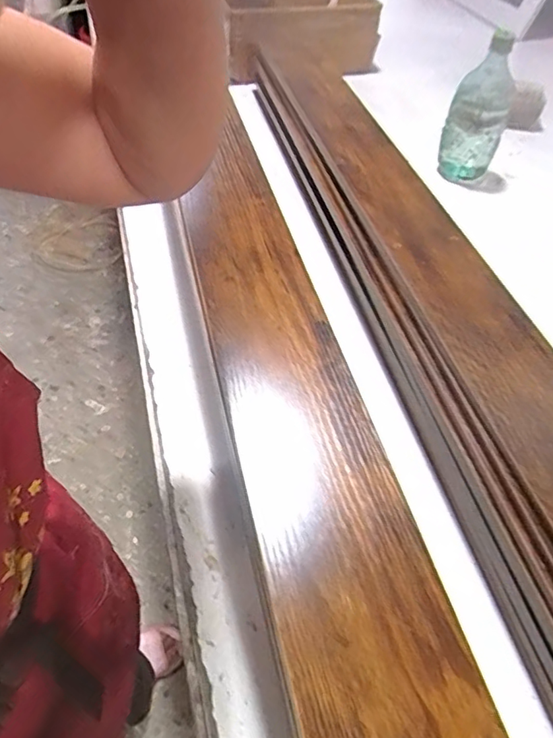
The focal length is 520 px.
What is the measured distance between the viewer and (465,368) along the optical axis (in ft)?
1.499

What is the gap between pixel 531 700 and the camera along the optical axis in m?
0.392

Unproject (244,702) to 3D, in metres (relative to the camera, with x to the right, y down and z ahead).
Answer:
(-0.024, 0.245, 0.385)

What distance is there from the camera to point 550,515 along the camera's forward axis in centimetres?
37.2

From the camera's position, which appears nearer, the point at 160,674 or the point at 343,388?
the point at 343,388

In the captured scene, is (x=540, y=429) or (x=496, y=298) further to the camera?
(x=496, y=298)

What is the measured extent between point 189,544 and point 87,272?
1.764 m

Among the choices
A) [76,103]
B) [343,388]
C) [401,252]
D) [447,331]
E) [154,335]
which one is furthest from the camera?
[154,335]

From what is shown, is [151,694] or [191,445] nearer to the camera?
[191,445]

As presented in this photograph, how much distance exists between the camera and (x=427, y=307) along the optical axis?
50.3 cm

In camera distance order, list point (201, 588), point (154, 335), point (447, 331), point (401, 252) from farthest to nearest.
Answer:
point (154, 335) → point (401, 252) → point (447, 331) → point (201, 588)

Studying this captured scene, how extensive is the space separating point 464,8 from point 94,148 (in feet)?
4.534

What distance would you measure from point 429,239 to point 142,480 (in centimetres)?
111.8

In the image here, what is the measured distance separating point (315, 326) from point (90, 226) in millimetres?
2011

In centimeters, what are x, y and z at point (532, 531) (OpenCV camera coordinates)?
(18.6, 11.8, 37.9)

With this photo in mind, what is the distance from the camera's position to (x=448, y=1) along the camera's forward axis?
54.15 inches

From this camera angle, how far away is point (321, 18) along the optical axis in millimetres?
1051

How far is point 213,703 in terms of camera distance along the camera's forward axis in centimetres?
38.2

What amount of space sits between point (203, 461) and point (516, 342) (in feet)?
1.027

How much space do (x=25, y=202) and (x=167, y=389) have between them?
6.297 ft

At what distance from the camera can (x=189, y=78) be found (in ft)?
0.718

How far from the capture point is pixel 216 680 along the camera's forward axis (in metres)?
0.391

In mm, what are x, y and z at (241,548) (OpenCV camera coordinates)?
(-31, 155, 453)
